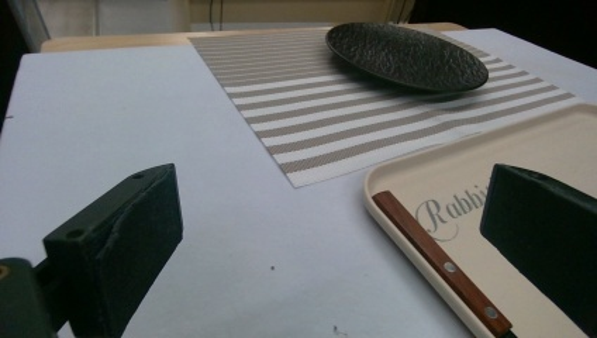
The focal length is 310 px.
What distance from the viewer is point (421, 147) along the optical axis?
10.84 inches

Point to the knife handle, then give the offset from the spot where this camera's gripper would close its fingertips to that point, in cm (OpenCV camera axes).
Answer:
[440,261], offset (6.9, 5.0, 5.9)

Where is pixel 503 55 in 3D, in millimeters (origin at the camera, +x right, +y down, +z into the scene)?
(349, -194, 516)

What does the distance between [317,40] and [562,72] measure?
40.2 cm

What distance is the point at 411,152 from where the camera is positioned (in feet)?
0.878

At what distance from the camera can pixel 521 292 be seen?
17.6 cm

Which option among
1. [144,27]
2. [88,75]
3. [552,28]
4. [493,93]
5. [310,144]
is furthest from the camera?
[144,27]

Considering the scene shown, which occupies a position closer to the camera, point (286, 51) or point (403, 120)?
point (403, 120)

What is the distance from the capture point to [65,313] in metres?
0.058

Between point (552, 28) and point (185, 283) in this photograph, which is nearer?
point (185, 283)

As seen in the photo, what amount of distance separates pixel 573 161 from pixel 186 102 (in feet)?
1.208

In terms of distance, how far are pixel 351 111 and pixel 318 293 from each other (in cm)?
19.4

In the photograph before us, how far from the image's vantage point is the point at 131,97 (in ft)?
0.907

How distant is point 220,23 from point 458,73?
1.316 m

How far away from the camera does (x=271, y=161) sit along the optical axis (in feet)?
0.772

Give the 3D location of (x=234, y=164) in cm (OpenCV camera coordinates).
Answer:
(-4.8, -0.4, 22.8)

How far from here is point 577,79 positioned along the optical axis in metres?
0.472

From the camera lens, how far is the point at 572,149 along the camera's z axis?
0.303 meters
